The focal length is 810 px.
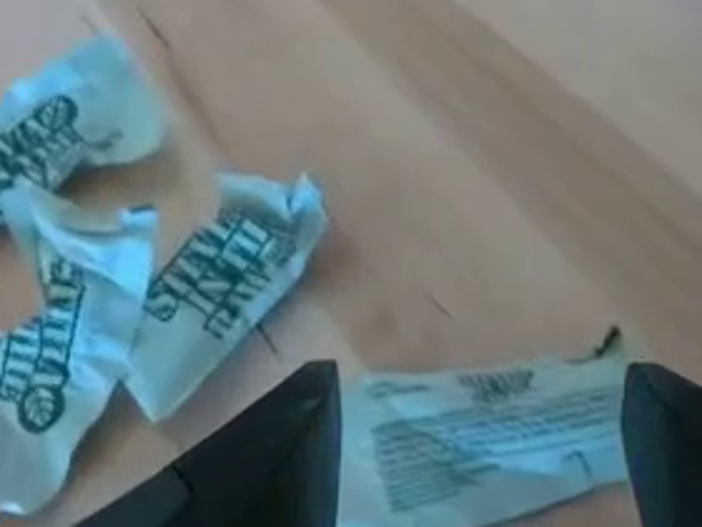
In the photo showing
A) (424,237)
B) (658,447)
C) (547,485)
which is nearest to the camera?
(658,447)

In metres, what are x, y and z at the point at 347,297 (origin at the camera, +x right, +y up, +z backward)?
(0.000, -0.006, -0.153)

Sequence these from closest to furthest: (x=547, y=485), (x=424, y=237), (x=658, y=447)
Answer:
(x=658, y=447) < (x=547, y=485) < (x=424, y=237)

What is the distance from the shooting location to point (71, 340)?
140 millimetres

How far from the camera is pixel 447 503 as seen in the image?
127mm

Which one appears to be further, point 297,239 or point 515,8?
point 515,8

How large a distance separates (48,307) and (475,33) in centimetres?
11.3

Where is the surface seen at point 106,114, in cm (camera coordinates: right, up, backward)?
(-5.2, 3.2, -17.7)

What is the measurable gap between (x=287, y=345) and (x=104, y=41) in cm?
8.2

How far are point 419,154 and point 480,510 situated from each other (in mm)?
77

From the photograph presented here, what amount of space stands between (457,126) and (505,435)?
0.073m

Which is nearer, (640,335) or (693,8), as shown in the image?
(640,335)

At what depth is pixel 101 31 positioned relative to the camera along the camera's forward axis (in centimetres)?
20.1

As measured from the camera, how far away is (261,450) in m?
0.079

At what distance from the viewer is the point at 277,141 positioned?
177 millimetres

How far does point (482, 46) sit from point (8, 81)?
111 mm

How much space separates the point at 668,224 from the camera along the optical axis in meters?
0.156

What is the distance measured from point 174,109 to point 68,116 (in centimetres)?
2.2

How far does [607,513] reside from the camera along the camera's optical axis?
12.7 centimetres

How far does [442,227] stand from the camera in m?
0.160

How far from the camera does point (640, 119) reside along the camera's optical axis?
6.75 inches

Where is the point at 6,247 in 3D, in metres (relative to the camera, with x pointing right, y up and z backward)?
(-0.068, 0.003, -0.167)

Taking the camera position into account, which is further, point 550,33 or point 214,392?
point 550,33
